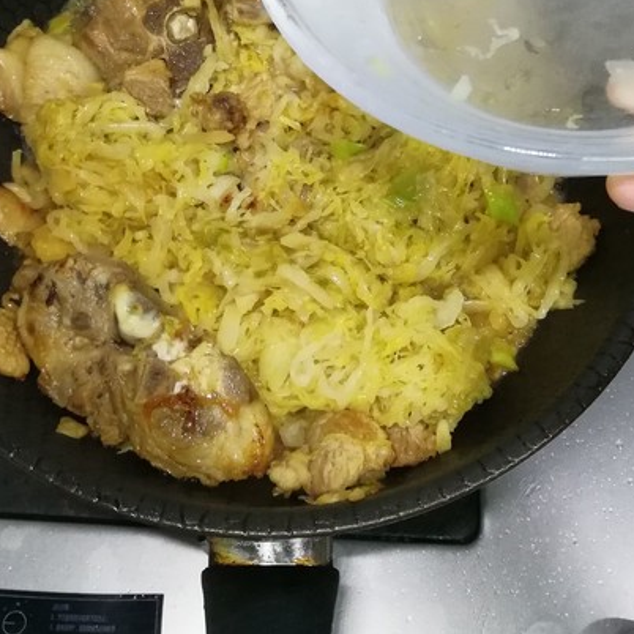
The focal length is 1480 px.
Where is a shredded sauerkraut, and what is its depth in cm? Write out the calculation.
Pixel: (306, 232)
Edges: (37, 109), (529, 331)
Size in pixels = sqrt((529 - 37)**2 + (331 - 109)**2) = 540 px
Actual size ~ 20.9 cm
Distance = focal length * actual size / size in pixels = 1480 * 20.9 / 540 = 57.3 cm
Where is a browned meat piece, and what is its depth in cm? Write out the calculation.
Pixel: (142, 372)
Edges: (29, 284), (265, 470)
Size in pixels = sqrt((265 - 29)**2 + (470 - 284)**2) = 300 px
Actual size ~ 11.1 cm
Distance = focal length * actual size / size in pixels = 1480 * 11.1 / 300 = 54.8 cm
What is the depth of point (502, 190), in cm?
58.1
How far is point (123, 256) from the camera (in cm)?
57.6
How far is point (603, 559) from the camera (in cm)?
57.0
